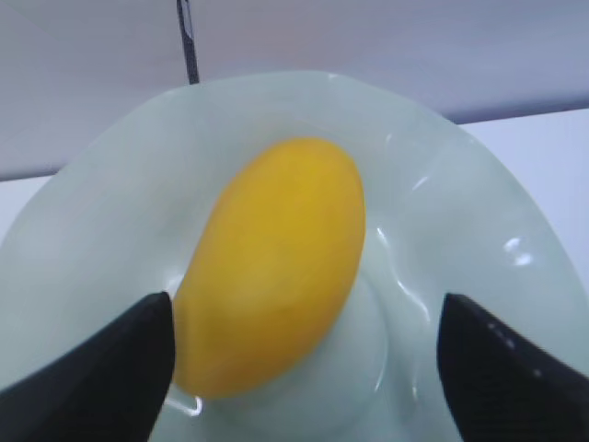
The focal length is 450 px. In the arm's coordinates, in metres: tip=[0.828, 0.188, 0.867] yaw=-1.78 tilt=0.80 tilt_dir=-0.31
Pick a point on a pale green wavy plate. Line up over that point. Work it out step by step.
Pale green wavy plate: pixel (460, 211)
Spot straight below the gripper: (280, 367)
Gap right in the image ≈ 0.074 m
Gap up in the image ≈ 0.063 m
Image right, in the arm's axes = (cos(yaw), sin(yaw)) = (cos(-1.78), sin(-1.78)) = (-0.208, -0.978)
Image up, in the arm's axes = (-sin(yaw), cos(yaw)) = (0.978, -0.208)
Move = gap right × image right + gap up × image up = 0.074 × (-0.208, -0.978) + 0.063 × (0.978, -0.208) = (0.046, -0.085) m
New position = tip + move = (0.828, 0.188) + (0.046, -0.085) = (0.874, 0.103) m
Distance to move = √(0.046² + (-0.085)²) = 0.097 m
Lined up before moving (within 0.02 m)? 0.097 ≥ 0.02, so no
